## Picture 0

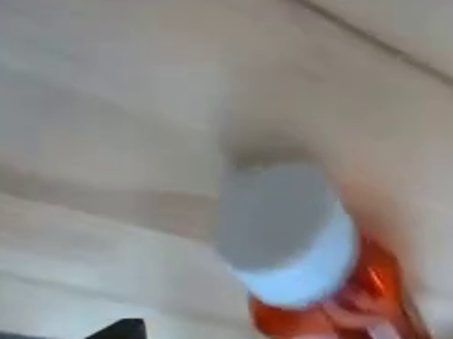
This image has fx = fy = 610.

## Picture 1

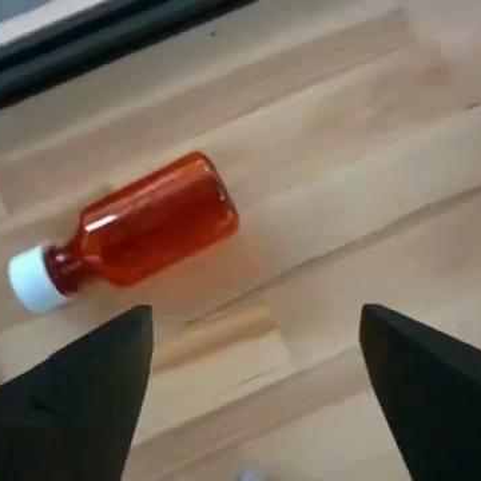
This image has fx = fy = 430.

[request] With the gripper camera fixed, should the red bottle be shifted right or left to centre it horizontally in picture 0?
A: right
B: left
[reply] B: left
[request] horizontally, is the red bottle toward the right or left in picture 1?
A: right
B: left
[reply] B: left
